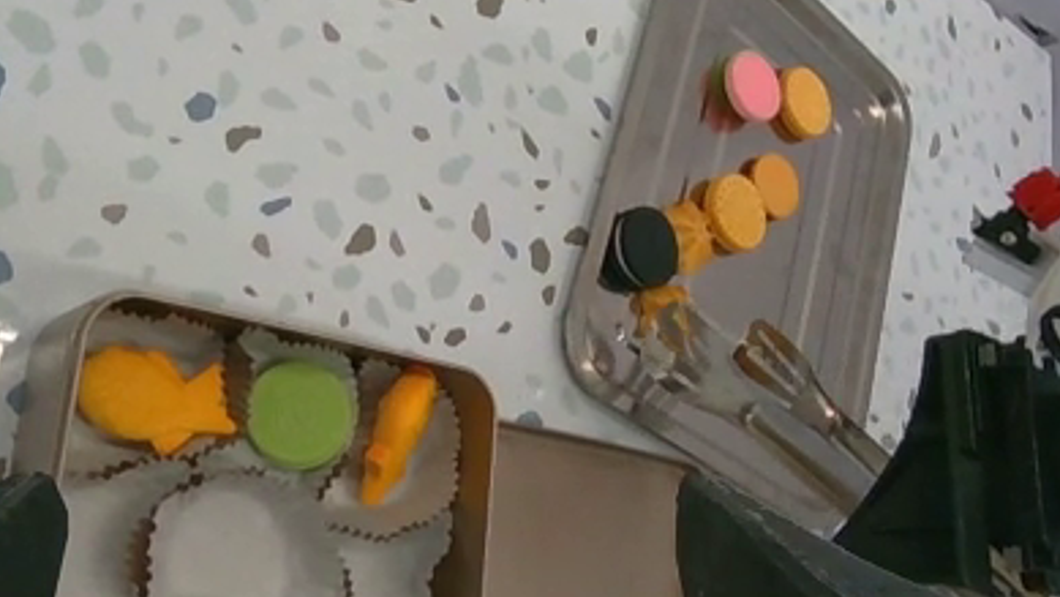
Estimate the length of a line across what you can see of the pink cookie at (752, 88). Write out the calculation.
Real size ~ 4.5 cm
Edges: (752, 53), (752, 121)
Apparent size = 121 - 53 = 68 px
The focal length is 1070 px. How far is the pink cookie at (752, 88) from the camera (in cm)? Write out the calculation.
Distance from the camera = focal length * real size / apparent size = 1070 * 4.5 / 68 = 70.8 cm
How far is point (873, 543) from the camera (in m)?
0.442
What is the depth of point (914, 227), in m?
0.783
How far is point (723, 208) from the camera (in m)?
0.636
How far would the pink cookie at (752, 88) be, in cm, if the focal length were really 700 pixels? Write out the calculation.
Distance from the camera = focal length * real size / apparent size = 700 * 4.5 / 68 = 46.3 cm
